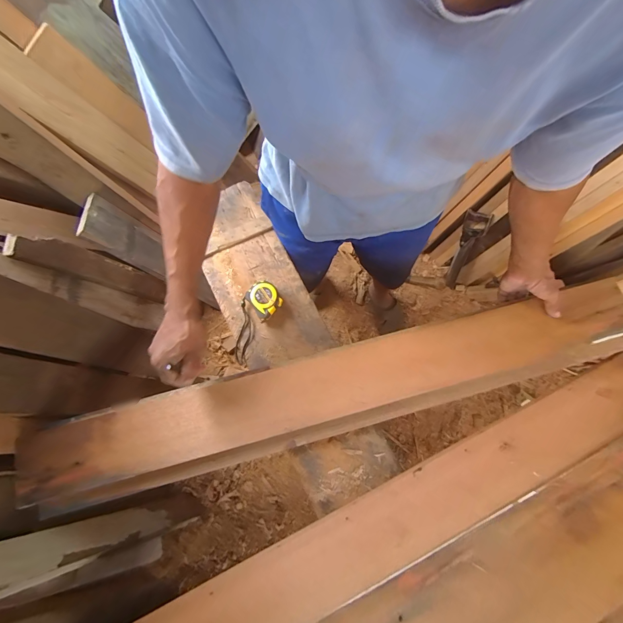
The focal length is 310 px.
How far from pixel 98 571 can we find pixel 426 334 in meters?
0.85

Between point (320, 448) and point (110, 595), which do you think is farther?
point (110, 595)

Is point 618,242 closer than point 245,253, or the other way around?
point 245,253

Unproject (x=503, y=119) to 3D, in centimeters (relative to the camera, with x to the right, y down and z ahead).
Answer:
(17.0, -17.0, 27.4)

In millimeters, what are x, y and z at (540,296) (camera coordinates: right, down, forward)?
(438, -29, 590)

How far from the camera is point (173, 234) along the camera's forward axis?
1.389 feet

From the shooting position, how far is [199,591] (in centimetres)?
52.6

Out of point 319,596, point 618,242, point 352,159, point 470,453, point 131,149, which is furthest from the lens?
point 618,242

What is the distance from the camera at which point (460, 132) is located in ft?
0.95

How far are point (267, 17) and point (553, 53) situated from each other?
192 mm

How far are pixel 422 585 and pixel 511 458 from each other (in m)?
0.27

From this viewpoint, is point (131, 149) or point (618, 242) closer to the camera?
point (131, 149)

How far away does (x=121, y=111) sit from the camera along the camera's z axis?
879 mm

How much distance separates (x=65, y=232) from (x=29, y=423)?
1.576 ft

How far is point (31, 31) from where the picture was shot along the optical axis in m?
0.73

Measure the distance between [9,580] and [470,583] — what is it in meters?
0.73

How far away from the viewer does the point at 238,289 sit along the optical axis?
68.8 centimetres

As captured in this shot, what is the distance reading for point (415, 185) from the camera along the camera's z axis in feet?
1.26

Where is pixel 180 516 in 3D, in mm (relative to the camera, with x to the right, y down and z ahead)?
(-371, 578, 871)

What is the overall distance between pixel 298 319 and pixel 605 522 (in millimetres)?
660

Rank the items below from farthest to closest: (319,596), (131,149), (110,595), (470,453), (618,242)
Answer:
1. (618,242)
2. (131,149)
3. (110,595)
4. (470,453)
5. (319,596)

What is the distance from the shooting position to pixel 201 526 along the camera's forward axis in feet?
2.92

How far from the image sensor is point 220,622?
496 millimetres
